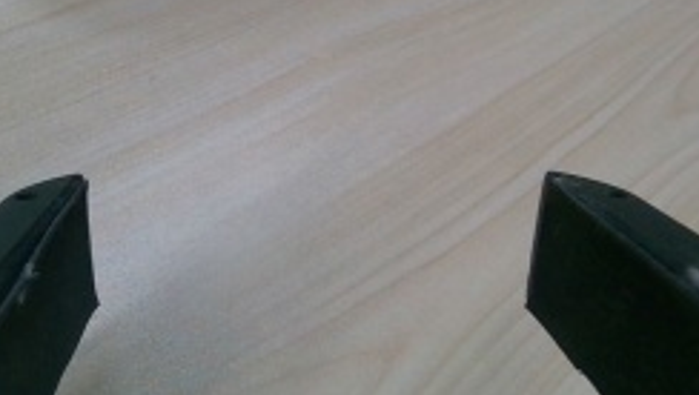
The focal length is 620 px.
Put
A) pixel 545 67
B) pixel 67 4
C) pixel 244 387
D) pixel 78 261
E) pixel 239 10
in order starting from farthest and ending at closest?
pixel 545 67
pixel 239 10
pixel 67 4
pixel 244 387
pixel 78 261

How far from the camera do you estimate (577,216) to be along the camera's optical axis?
0.091 m

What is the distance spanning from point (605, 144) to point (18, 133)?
0.173m

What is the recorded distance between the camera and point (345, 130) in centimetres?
17.5

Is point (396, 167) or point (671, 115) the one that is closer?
point (396, 167)

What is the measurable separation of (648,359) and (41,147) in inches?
5.02

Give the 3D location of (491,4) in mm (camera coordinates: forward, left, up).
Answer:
(222, -48, 67)

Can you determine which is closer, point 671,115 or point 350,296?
point 350,296

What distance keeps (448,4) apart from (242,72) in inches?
3.23

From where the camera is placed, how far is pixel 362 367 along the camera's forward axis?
0.480ft

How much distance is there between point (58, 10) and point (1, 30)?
0.054ft

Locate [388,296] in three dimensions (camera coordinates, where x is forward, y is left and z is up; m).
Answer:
(0.157, -0.009, -0.024)

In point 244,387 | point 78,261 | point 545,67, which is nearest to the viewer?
point 78,261

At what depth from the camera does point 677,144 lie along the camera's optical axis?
8.70 inches

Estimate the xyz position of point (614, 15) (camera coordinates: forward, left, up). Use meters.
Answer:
(0.243, -0.096, 0.067)

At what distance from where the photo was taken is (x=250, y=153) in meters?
0.160

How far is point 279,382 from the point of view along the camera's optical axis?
0.138 meters

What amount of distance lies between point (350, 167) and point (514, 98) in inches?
2.57

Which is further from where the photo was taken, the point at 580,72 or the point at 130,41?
the point at 580,72

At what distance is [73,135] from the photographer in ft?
0.472

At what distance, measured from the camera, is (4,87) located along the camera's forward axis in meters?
0.142

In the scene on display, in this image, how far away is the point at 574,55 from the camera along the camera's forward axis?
0.224 meters

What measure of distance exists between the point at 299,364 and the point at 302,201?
0.041 m
